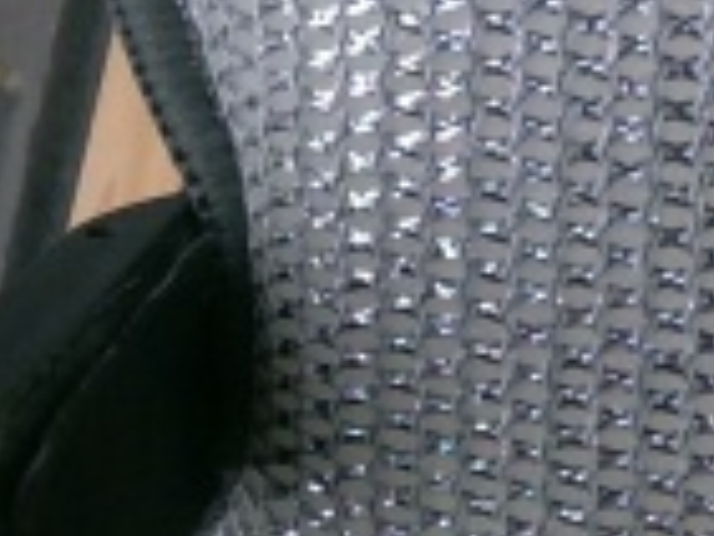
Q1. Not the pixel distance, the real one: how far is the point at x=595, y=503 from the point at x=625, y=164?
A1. 2.6cm

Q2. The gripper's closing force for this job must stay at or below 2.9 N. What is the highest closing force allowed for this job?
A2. The highest closing force allowed is 2.9 N.

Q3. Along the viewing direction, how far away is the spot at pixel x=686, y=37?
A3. 7.5cm

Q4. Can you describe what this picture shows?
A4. A close-up, blurry view shows a shiny silver-grey mesh-like material filling most of the frame, with black parts at the left and a small patch of tan surface between them.

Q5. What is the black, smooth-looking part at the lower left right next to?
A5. It is right next to a silvery grey sheet with a knitted, mesh-like texture.

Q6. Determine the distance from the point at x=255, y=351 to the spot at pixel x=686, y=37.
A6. 4.1cm

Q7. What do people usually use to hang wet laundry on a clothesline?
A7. Clothespins

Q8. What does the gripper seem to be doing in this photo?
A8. It seems to be handling or reaching for a piece of shiny, mesh-like material.

